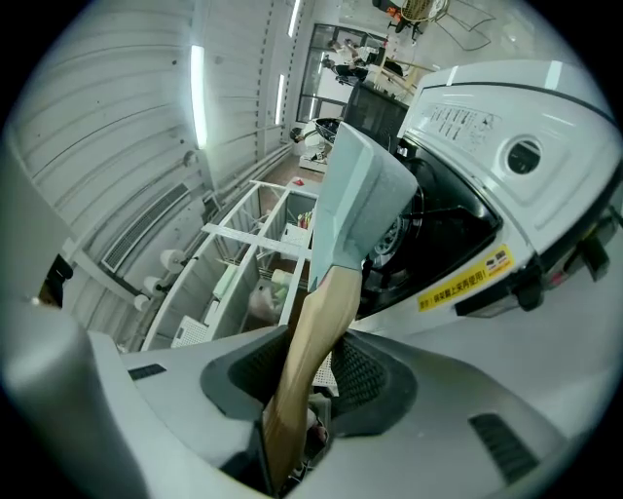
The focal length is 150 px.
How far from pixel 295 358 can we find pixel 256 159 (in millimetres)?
4077

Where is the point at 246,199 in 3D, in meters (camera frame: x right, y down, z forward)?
(-0.746, -0.611, 1.539)

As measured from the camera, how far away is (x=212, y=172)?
1731mm

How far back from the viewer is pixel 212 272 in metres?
1.273

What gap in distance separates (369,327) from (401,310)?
0.066 metres

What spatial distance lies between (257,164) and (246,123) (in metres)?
0.882

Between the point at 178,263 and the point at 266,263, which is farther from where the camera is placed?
the point at 266,263

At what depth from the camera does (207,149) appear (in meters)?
1.479

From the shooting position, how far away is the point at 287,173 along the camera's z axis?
3287mm

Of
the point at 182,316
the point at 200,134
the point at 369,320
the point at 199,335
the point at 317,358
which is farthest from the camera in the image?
the point at 200,134

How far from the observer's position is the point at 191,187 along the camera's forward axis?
5.376 feet

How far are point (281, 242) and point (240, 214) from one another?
729mm

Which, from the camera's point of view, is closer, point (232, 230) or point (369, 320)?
point (369, 320)

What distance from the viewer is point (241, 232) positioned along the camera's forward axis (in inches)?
48.26

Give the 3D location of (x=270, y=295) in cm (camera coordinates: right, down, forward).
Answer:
(-29.3, 29.8, 98.0)

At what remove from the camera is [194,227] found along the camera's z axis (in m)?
1.610

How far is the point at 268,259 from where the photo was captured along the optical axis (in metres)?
1.692
